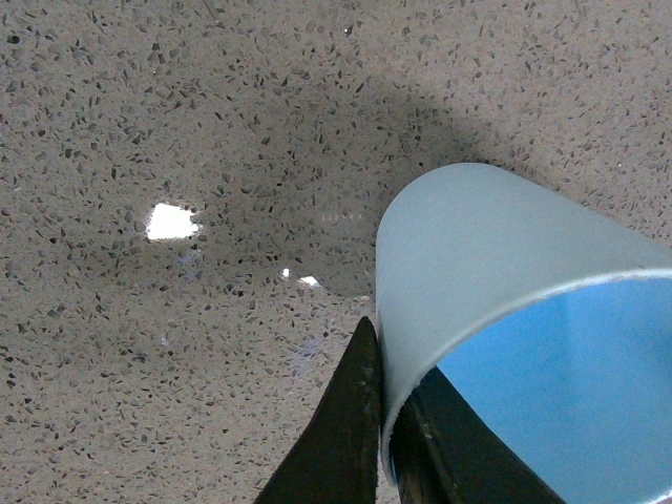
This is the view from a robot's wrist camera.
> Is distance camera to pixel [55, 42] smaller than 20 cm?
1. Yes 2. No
1. Yes
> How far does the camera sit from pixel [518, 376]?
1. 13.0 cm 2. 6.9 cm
1. 13.0 cm
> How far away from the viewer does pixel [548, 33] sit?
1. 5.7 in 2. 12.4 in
1. 5.7 in
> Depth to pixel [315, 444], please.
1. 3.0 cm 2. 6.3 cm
2. 6.3 cm
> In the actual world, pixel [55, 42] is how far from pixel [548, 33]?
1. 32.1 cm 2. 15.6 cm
2. 15.6 cm
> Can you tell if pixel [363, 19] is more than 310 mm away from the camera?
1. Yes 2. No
2. No
